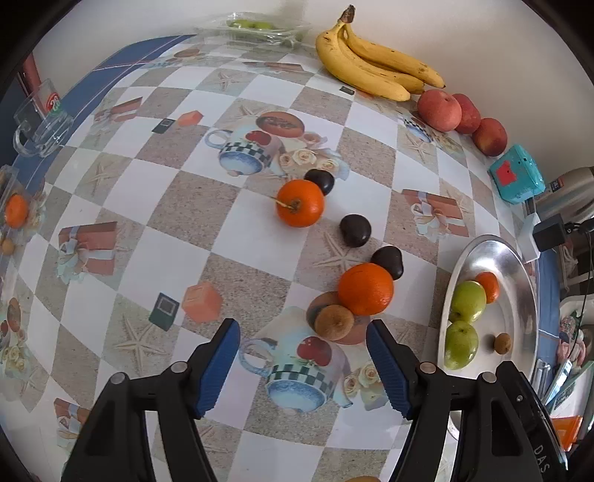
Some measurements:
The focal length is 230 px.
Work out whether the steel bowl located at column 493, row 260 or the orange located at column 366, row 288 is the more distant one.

steel bowl

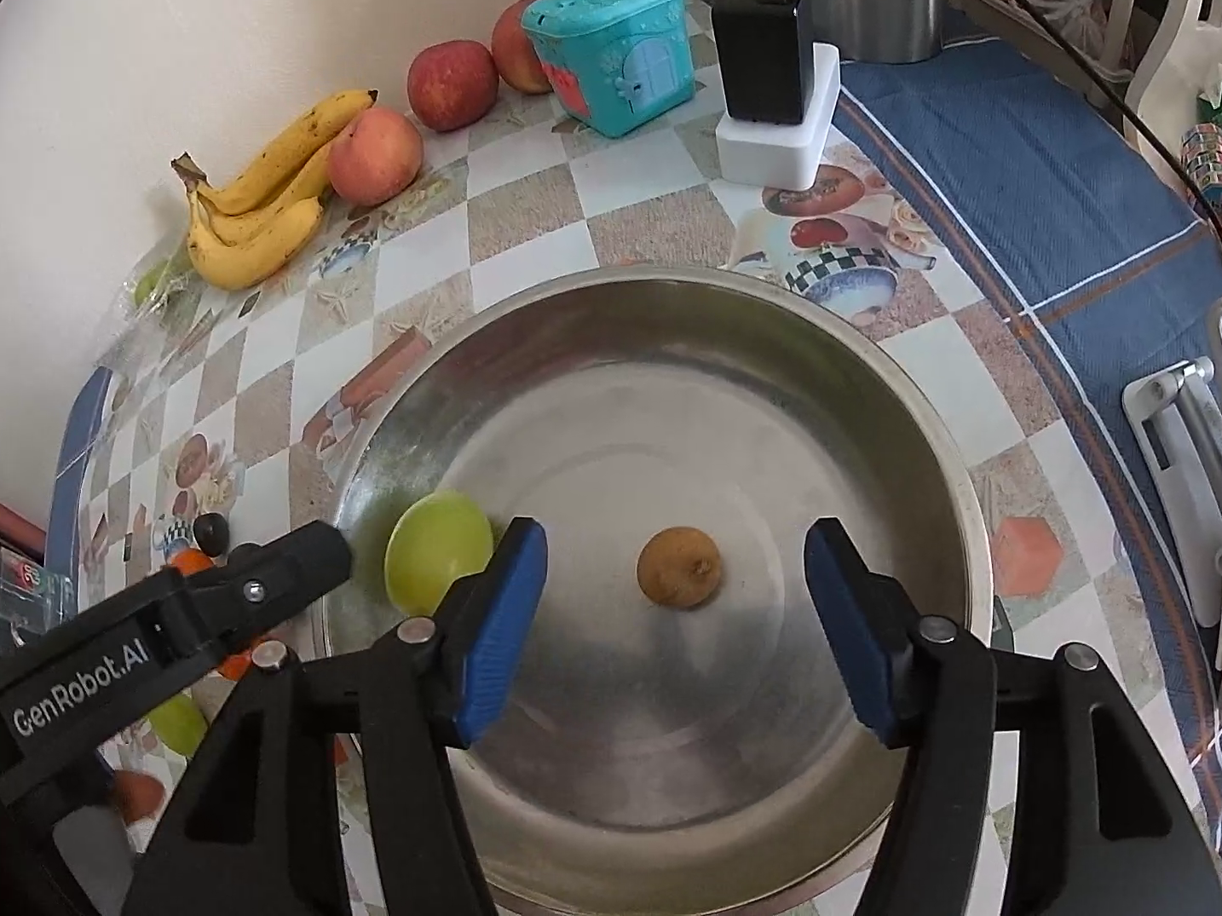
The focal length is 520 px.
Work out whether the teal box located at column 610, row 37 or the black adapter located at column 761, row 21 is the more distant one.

teal box

